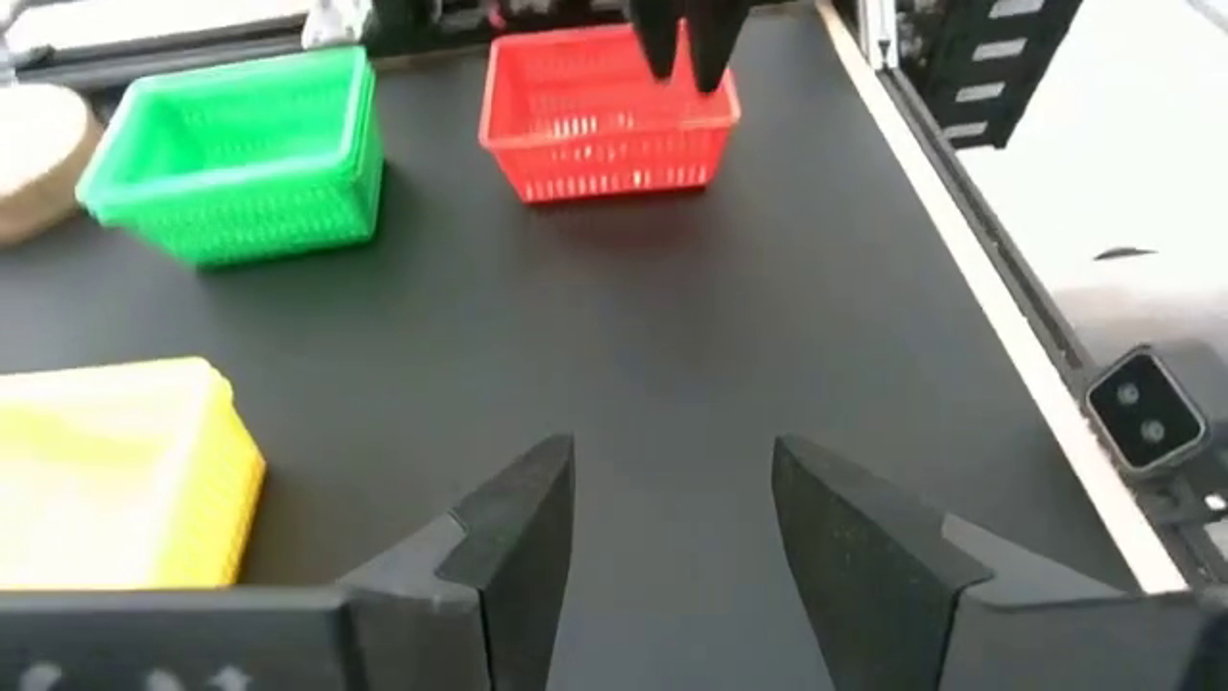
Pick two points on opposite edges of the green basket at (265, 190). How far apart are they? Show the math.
True size ≈ 13.1 cm
Opposite edges: (215, 68), (245, 260)
Apparent size = √((245 − 215)² + (260 − 68)²) = 194 px
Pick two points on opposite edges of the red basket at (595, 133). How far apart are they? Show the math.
True size ≈ 15.5 cm
Opposite edges: (480, 123), (734, 99)
Apparent size = √((734 − 480)² + (123 − 99)²) = 255 px
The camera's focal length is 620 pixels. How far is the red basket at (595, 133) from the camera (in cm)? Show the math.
Depth = focal length × true size / apparent size = 620 × 15.5 / 255 = 37.7 cm
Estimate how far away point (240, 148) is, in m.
0.438
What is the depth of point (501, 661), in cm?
6.2
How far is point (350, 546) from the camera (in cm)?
29.8
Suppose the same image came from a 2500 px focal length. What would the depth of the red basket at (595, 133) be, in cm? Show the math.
Depth = focal length × true size / apparent size = 2500 × 15.5 / 255 = 152.0 cm
